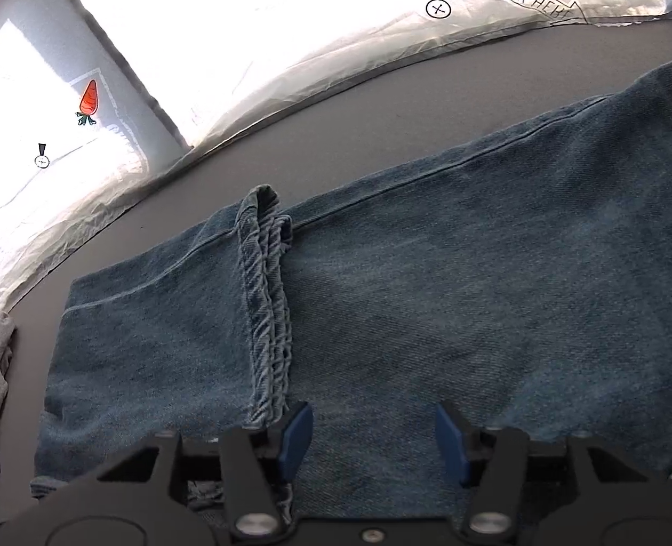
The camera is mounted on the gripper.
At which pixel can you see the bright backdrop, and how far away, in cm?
x=316, y=22, 40.3 cm
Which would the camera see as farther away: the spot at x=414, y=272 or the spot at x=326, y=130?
spot at x=326, y=130
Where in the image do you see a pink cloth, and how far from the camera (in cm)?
not in frame
